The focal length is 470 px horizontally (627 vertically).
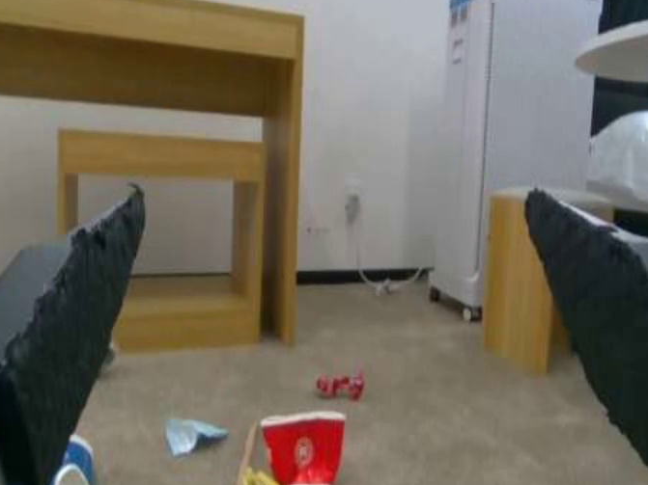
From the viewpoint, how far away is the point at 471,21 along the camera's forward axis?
182.4cm

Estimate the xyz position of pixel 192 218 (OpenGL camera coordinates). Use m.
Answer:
(-0.565, 0.078, -1.957)

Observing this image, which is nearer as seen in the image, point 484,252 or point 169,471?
point 169,471

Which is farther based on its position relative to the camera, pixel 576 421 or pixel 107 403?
pixel 576 421

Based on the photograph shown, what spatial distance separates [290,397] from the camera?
46.39 inches

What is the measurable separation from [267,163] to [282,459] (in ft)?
3.12

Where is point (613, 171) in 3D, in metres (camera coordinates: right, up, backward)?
(1.500, 0.281, -2.456)

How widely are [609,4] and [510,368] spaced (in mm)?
2088

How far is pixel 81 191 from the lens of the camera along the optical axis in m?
1.79

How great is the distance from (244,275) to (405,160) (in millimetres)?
1108

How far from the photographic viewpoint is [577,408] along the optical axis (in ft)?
4.17

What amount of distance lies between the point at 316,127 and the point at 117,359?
47.56 inches

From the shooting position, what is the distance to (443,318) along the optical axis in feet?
6.13

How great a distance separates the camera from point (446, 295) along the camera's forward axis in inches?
82.90

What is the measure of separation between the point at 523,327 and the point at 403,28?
1283mm

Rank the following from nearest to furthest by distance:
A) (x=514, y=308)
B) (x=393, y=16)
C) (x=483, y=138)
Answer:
(x=514, y=308), (x=483, y=138), (x=393, y=16)

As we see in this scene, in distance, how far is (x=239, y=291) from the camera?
1.59 metres

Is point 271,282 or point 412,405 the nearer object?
point 412,405

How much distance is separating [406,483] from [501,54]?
133.0 centimetres

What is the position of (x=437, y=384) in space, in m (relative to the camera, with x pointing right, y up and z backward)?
(0.316, -0.297, -1.326)

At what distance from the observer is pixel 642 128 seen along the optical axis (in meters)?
2.37

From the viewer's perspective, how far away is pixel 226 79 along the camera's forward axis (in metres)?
1.65

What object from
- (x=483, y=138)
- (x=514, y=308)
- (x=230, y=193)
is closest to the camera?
(x=514, y=308)
